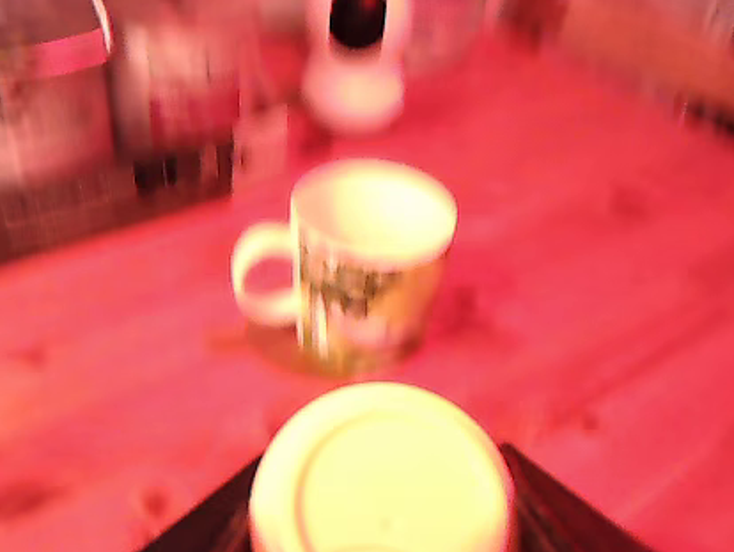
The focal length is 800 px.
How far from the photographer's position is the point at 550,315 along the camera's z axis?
1.444 ft

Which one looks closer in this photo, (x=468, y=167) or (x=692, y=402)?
(x=692, y=402)

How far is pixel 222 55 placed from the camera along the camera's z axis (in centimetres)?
42.9

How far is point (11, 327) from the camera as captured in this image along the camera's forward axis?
386 millimetres

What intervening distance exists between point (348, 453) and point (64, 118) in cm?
34.1

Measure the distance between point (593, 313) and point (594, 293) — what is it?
1.7 centimetres

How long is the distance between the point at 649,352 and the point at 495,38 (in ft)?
1.210

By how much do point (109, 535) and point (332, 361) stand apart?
0.418ft

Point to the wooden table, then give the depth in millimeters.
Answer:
(701, 323), 450 millimeters

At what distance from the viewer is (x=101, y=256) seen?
0.432m

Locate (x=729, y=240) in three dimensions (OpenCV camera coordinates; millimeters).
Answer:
(226, -22, 513)

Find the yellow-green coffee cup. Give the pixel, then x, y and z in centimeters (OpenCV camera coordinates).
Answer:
(357, 261), at (-0.4, -0.6, 33.1)

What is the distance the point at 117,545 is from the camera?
310 mm

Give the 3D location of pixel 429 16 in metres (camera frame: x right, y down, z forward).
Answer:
(0.048, -0.200, 0.628)

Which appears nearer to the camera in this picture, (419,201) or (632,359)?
(419,201)

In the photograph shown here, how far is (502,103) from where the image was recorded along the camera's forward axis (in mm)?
615

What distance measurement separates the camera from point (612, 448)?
0.376 metres

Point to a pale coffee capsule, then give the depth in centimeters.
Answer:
(378, 513), 10.5 centimeters

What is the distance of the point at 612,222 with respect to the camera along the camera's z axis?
0.513m
